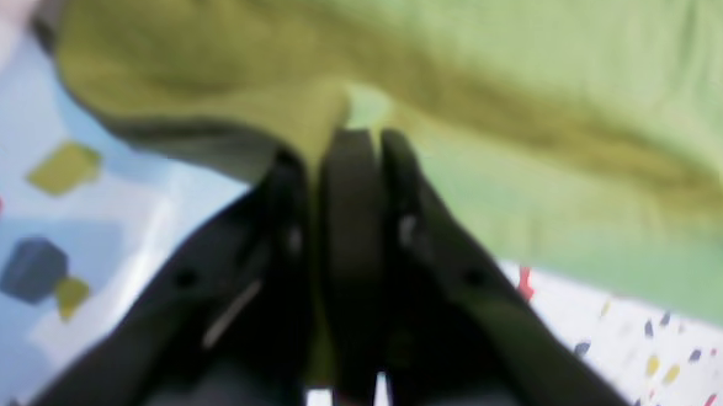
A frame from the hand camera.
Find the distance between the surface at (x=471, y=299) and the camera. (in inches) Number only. 3.3
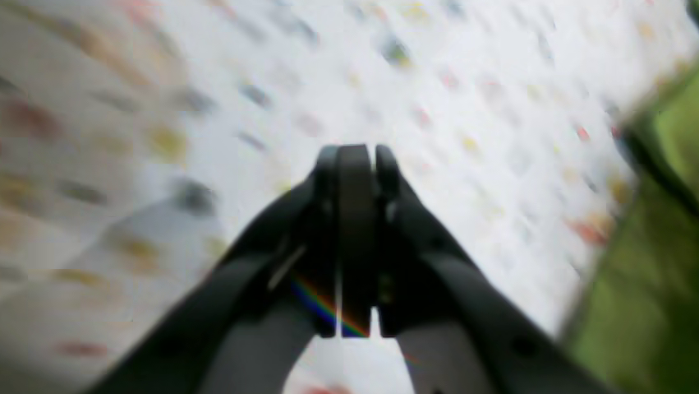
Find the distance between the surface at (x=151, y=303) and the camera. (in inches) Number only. 6.9
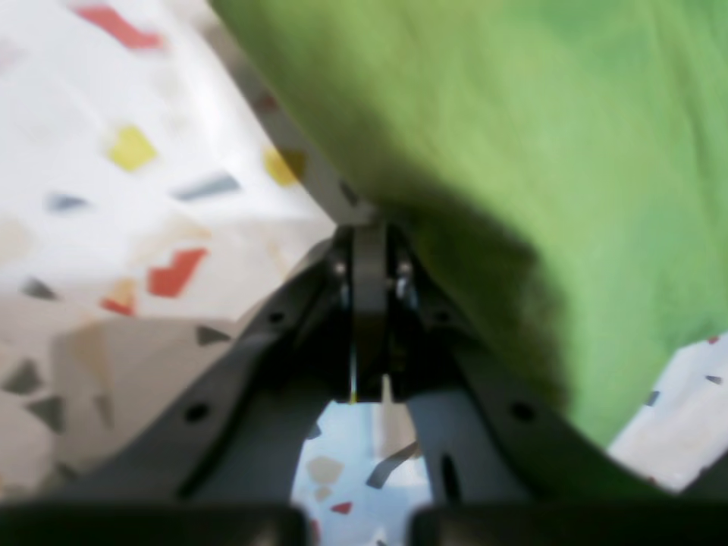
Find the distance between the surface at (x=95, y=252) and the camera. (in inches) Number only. 3.8
